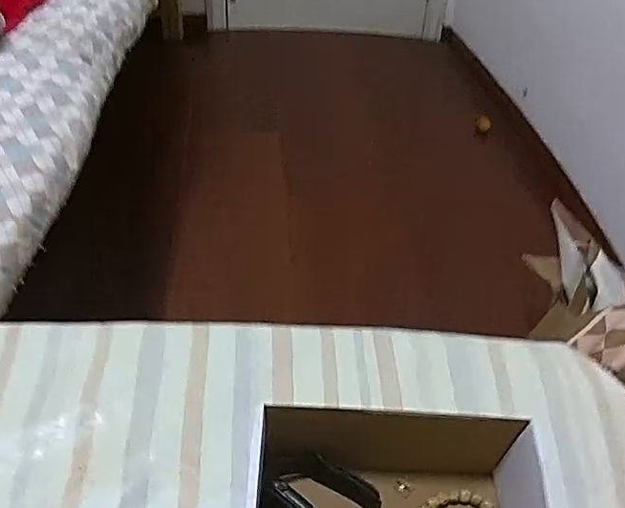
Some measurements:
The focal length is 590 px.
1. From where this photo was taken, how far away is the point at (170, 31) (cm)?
212.3 cm
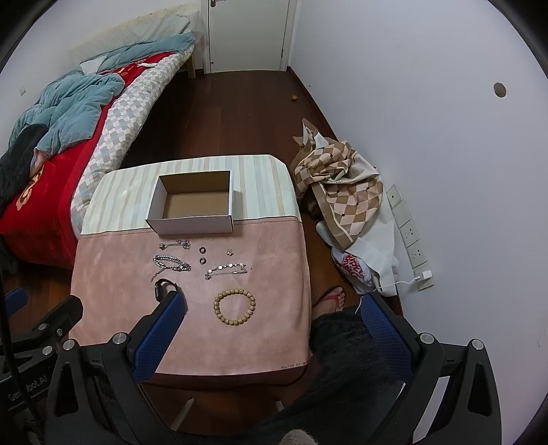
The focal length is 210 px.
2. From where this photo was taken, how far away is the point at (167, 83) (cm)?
94.6 cm
